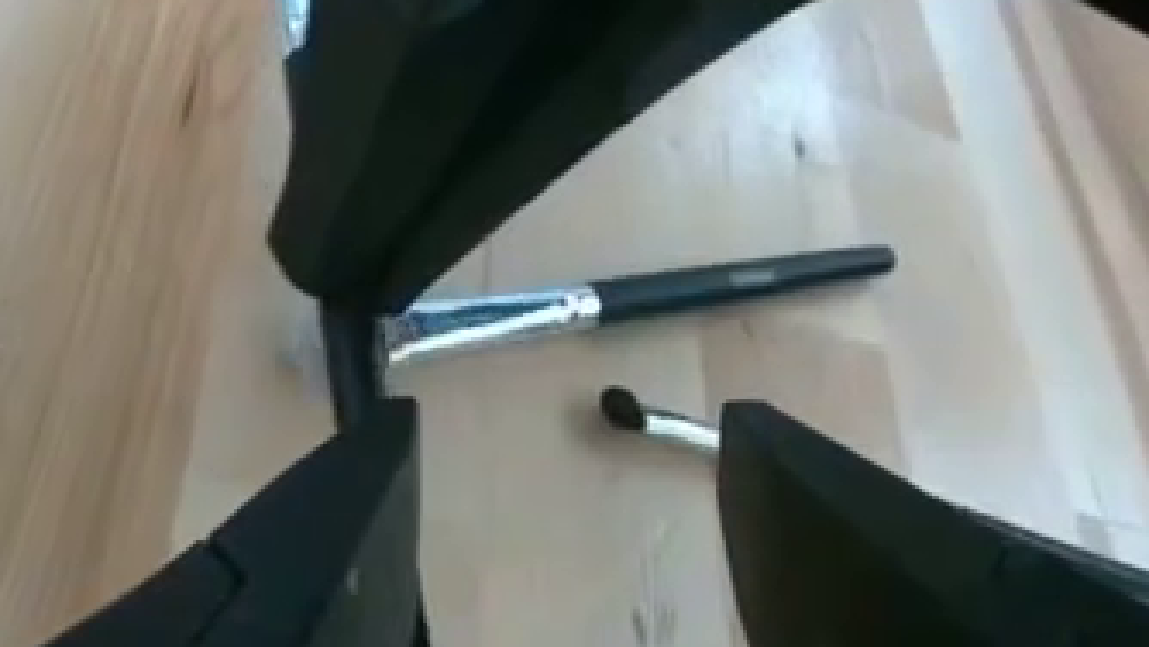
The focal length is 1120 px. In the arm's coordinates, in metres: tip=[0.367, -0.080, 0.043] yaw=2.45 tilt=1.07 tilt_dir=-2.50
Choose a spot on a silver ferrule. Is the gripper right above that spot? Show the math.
Silver ferrule: at (448, 325)
Where the gripper would land: (391, 640)
Gap right in the picture ≈ 0.006 m
Gap up in the picture ≈ 0.051 m
Picture right, in the arm's axes = (cos(yaw), sin(yaw)) = (cos(2.45), sin(2.45)) = (-0.770, 0.638)
Picture up, in the arm's axes = (-sin(yaw), cos(yaw)) = (-0.638, -0.770)
Move = gap right · picture right + gap up · picture up = 0.006 · (-0.770, 0.638) + 0.051 · (-0.638, -0.770) = (-0.037, -0.035) m
Target = tip + move = (0.367, -0.080) + (-0.037, -0.035) = (0.330, -0.115) m
Distance to move = √((-0.037)² + (-0.035)²) = 0.051 m
Lined up (within 0.02 m)? 0.051 ≥ 0.02, so no
